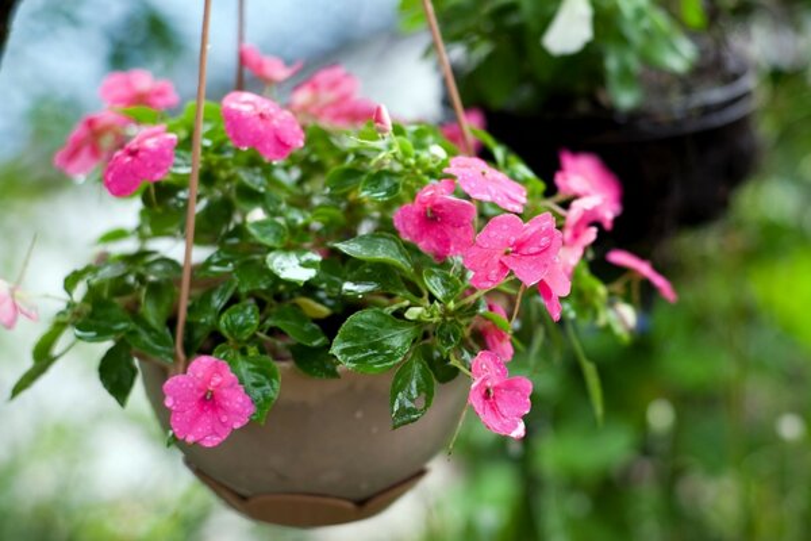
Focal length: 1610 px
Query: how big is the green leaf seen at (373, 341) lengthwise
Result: 51 mm
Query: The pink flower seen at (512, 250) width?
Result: 54 mm
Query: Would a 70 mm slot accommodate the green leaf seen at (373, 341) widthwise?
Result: yes
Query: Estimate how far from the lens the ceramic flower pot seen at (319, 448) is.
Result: 993 mm
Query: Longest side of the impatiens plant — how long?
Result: 401 mm
